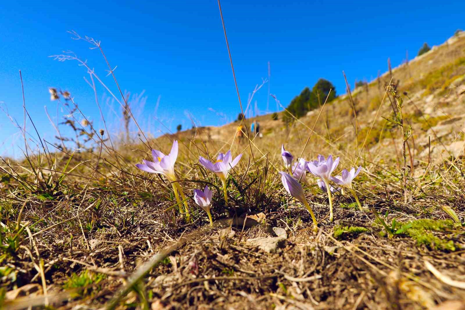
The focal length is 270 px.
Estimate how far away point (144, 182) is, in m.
0.436
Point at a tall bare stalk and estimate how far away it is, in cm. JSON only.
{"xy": [402, 131], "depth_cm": 36.7}
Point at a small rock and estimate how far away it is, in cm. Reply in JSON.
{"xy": [267, 243], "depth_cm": 30.0}
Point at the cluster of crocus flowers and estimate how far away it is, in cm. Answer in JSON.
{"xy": [320, 172], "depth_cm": 32.7}
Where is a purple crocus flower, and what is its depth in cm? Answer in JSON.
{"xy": [166, 171], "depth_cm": 32.1}
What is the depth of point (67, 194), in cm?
43.6
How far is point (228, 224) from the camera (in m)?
0.346
